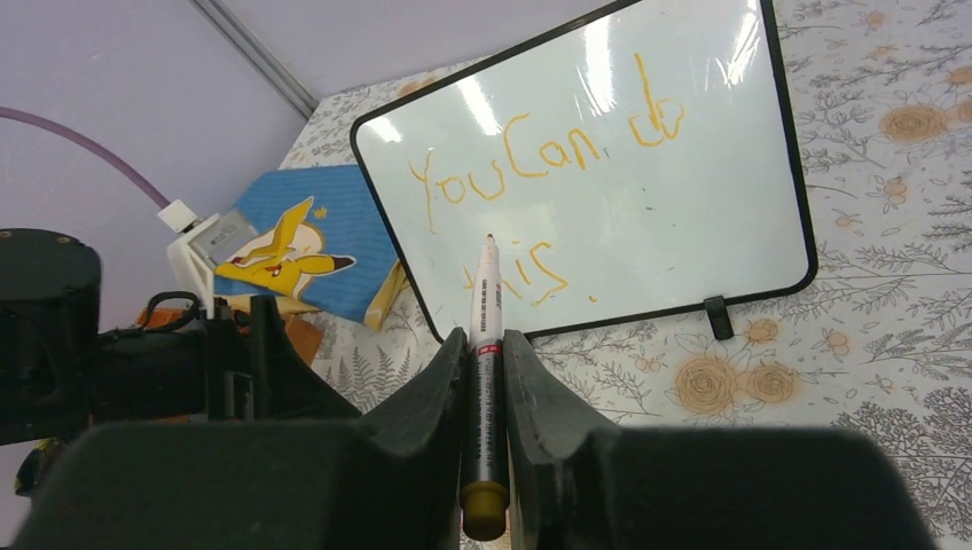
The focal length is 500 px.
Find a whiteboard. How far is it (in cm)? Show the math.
Location: (598, 148)
Endpoints: (377, 202), (793, 133)
Size in the image = √((793 - 377)² + (202 - 133)²) = 422 px
Real size ≈ 29.7 cm
Depth = focal length × real size / size in the image = 500 × 29.7 / 422 = 35.2 cm
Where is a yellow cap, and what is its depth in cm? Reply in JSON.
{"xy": [484, 495], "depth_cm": 9.4}
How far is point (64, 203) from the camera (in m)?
0.656
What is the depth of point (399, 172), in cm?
39.1
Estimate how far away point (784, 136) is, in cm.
29.2
